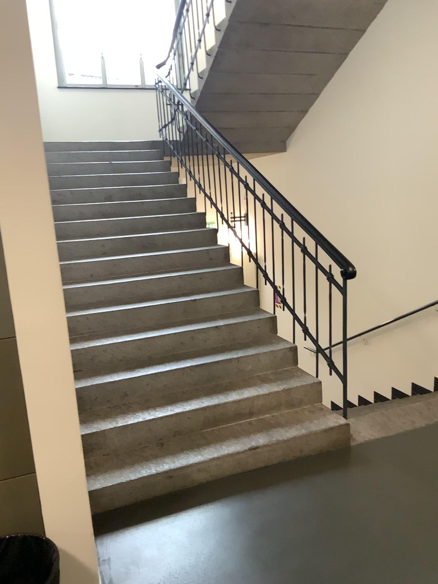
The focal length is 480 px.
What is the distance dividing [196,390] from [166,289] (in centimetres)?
106

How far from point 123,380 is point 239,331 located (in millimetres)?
955

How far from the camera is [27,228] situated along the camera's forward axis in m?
1.56

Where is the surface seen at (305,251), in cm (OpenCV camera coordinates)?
(60, -24, 334)

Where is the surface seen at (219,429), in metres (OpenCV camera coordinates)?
(0.01, 0.85, 2.88)

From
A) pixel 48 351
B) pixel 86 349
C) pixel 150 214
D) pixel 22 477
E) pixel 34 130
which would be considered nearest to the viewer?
pixel 34 130

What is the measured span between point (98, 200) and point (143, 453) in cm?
295

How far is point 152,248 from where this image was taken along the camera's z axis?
4352 mm

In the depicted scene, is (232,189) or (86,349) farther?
(232,189)

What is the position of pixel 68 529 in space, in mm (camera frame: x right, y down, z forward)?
(-538, 877, 1744)

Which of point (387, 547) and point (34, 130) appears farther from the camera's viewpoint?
point (387, 547)

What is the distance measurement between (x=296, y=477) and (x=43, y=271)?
1.79m

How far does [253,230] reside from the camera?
407 cm

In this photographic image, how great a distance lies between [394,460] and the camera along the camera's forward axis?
8.91 feet

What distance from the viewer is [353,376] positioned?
359 centimetres

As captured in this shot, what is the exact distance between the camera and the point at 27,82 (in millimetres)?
1472

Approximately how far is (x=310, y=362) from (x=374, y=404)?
51 cm

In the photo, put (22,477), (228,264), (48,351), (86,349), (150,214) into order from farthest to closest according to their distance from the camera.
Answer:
(150,214)
(228,264)
(86,349)
(22,477)
(48,351)

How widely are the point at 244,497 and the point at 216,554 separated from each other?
1.34 ft

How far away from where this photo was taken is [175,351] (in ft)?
10.9

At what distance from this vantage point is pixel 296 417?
3.03 m

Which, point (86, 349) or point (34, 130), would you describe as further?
point (86, 349)

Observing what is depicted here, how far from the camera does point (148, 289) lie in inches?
152
